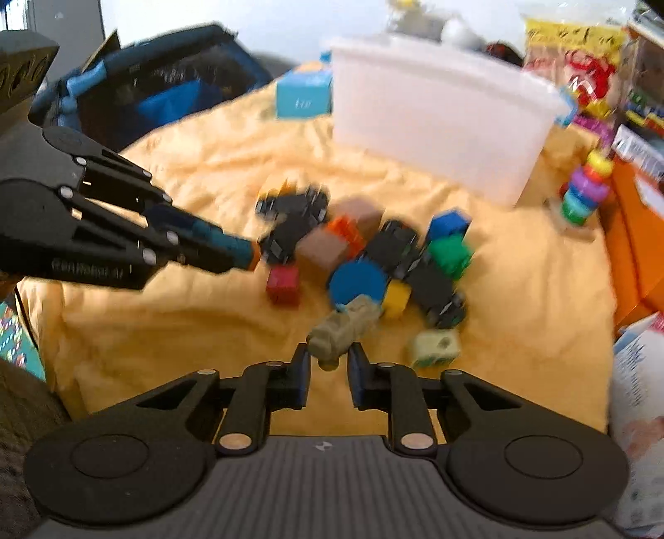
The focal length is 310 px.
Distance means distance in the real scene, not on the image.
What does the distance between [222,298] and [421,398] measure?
171 millimetres

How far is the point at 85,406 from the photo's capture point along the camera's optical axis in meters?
0.144

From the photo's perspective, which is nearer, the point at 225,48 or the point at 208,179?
the point at 208,179

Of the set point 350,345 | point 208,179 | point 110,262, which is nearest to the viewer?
point 110,262

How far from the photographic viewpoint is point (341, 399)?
0.170 meters

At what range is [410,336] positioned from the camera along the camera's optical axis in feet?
0.646

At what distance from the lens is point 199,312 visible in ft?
0.670

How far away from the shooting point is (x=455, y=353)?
0.169m

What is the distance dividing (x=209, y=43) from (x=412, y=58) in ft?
2.038

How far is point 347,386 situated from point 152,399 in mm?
126

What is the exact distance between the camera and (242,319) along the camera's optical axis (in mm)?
203

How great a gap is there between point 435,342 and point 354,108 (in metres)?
0.273

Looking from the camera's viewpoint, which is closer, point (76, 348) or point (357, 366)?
point (357, 366)

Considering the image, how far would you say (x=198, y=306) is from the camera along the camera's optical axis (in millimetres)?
207

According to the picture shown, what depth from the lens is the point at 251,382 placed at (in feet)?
0.282

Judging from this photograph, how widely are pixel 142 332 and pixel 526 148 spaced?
363 millimetres

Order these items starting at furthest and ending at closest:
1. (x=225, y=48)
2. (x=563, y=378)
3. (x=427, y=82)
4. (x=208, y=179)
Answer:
1. (x=225, y=48)
2. (x=208, y=179)
3. (x=427, y=82)
4. (x=563, y=378)

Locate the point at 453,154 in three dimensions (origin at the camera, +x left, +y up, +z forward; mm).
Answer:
(-130, 131, 288)

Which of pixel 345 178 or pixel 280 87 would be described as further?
pixel 280 87

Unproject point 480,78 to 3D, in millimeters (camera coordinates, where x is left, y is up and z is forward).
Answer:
(-133, 177, 206)

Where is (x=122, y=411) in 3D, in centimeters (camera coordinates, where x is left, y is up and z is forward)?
(4.9, -3.2, 5.7)

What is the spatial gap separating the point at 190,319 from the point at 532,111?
1.089ft

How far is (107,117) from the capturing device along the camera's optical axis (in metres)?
0.457
